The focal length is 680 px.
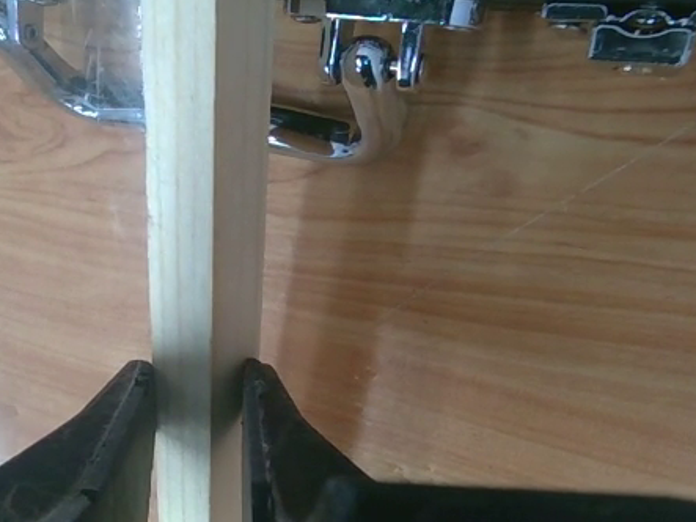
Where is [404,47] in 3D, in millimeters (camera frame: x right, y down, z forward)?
(9, -37, 122)

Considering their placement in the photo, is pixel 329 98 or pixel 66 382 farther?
pixel 66 382

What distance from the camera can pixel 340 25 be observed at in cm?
12.5

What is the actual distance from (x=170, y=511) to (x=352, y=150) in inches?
3.51

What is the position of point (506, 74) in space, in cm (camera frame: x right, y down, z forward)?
(3.2, -3.8, 15.1)

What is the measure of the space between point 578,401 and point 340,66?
0.296 ft

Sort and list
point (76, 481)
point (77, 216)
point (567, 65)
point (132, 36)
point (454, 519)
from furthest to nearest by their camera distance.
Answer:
point (77, 216) > point (132, 36) > point (567, 65) > point (76, 481) > point (454, 519)

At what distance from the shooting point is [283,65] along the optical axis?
16.6cm

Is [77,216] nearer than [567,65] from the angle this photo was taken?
No

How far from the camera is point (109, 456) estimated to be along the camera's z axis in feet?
0.28

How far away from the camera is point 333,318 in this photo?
17.5 cm

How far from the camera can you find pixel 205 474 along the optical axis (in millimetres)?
136

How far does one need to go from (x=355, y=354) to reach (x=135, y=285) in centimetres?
7.0

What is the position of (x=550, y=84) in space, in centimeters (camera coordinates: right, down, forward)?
(4.0, -3.6, 14.9)

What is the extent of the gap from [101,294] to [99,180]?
0.118ft

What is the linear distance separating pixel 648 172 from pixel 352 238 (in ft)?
0.20

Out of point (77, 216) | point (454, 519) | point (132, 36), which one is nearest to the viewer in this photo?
point (454, 519)

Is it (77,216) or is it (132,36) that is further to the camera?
(77,216)

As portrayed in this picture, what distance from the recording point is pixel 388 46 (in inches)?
4.99

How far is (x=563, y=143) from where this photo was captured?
150 mm

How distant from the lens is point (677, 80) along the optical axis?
142mm

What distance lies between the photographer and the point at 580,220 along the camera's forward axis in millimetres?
152

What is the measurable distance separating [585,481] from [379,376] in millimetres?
51
